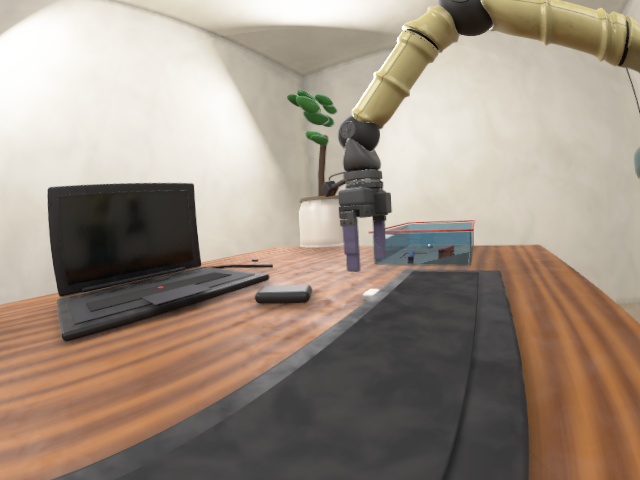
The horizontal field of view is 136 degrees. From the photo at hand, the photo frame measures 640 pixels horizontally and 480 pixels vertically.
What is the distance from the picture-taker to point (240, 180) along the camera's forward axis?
2141mm

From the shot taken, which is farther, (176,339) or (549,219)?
(549,219)

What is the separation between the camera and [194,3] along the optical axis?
1307mm

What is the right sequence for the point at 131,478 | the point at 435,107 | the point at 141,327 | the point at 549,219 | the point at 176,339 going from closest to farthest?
the point at 131,478, the point at 176,339, the point at 141,327, the point at 549,219, the point at 435,107

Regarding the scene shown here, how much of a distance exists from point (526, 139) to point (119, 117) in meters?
3.051

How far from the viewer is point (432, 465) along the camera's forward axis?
9.7cm

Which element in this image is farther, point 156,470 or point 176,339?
point 176,339

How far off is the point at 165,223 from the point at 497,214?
234.3 centimetres

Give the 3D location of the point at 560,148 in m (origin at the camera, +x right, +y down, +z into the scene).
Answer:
(2.028, -0.772, 1.540)

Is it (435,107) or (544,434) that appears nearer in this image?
(544,434)

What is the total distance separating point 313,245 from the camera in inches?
52.34

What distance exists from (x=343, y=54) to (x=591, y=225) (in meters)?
2.903

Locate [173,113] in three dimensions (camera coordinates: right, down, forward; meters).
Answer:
(-1.041, -0.899, 1.577)

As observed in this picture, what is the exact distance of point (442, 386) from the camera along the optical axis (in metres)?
0.165

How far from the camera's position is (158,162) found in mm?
1521

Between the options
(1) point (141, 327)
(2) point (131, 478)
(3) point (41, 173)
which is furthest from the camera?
(3) point (41, 173)

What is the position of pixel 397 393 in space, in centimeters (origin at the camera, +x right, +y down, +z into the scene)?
(5.6, 11.0, 16.7)

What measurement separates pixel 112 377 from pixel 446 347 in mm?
356

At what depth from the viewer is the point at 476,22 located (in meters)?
0.273

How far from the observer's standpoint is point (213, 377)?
0.240 m

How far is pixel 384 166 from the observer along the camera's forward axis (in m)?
2.481

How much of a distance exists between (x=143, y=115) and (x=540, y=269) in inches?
83.18

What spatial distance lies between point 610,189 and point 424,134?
1849mm
